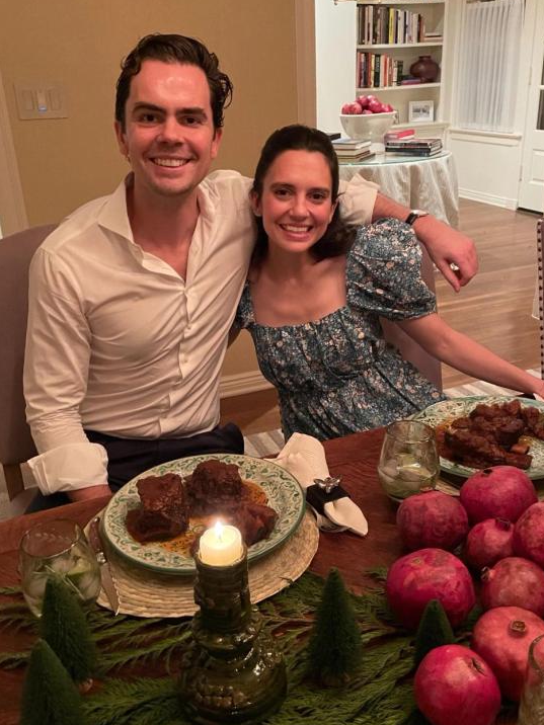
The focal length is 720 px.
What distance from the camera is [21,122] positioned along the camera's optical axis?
271cm

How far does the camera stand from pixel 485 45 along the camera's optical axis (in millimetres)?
6690

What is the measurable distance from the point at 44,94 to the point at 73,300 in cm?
159

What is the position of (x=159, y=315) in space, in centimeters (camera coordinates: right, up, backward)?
(-24, 10, -152)

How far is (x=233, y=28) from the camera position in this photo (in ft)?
9.39

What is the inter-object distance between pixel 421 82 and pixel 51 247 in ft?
21.1

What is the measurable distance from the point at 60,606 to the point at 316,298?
1004 mm

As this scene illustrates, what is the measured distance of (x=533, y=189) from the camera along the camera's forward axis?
649 centimetres

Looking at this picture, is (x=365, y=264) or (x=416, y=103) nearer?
(x=365, y=264)

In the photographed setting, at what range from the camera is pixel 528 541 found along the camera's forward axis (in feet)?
2.63

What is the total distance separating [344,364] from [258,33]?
6.12 ft

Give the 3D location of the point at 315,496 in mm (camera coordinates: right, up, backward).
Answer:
(63, -194, -1035)

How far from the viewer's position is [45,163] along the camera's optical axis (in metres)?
2.79

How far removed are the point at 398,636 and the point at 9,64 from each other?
2.54 metres

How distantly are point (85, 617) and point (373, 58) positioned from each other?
6705 mm

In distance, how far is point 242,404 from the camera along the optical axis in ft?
10.8

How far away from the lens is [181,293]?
60.2 inches

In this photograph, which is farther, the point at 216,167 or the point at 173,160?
the point at 216,167

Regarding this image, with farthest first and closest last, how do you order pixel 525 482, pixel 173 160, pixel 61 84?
pixel 61 84, pixel 173 160, pixel 525 482

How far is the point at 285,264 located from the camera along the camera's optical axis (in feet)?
5.38

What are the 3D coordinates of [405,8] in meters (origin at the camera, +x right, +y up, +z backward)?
(1.27, 3.37, -6.86)

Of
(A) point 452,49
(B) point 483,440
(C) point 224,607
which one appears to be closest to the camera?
(C) point 224,607
